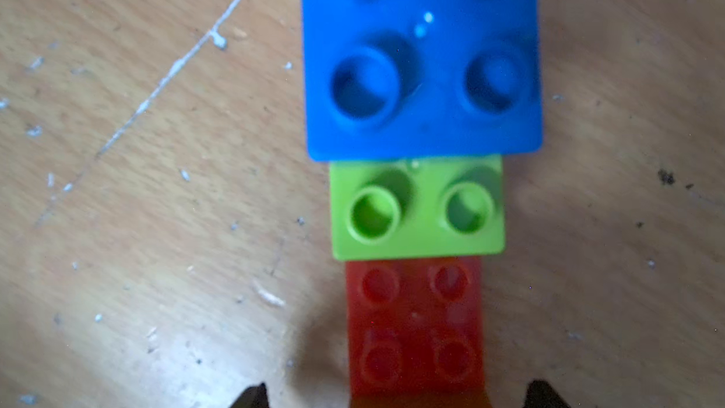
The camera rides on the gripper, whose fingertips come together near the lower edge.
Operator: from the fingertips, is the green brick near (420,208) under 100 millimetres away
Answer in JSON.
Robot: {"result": true}
